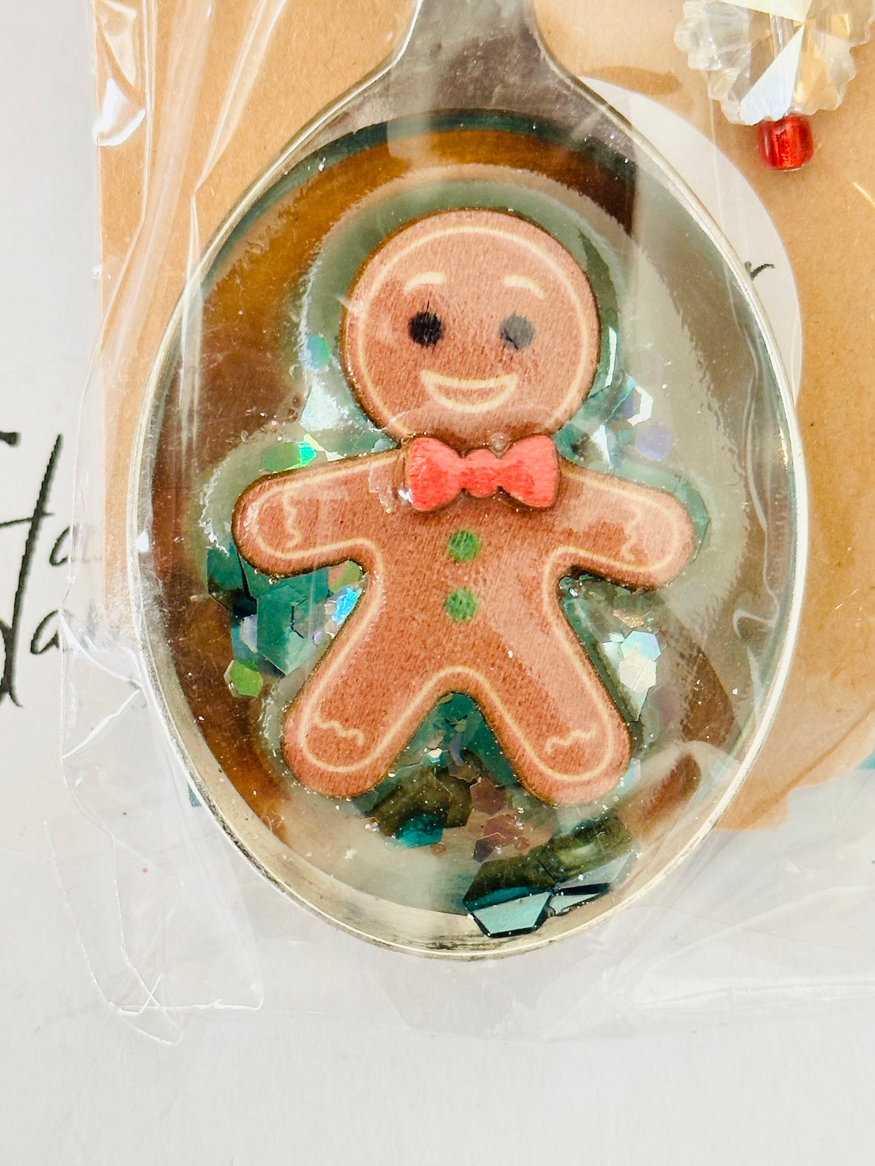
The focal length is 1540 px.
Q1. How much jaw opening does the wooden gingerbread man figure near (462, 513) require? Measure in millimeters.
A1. ~26 millimeters

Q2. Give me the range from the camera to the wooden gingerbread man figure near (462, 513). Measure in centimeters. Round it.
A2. ~9 centimeters

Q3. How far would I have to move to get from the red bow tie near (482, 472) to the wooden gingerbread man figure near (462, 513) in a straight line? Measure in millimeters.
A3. ~3 millimeters

